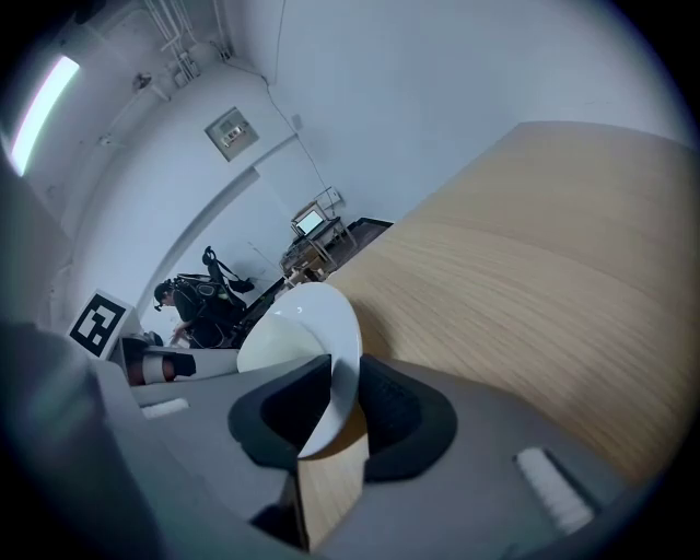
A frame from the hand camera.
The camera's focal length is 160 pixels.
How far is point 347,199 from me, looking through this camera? 177.4cm.
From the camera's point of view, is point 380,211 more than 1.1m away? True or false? True.
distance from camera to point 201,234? 147.6cm.
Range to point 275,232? 180.2cm.
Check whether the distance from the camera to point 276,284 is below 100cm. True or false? False.
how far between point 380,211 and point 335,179 64.0cm.
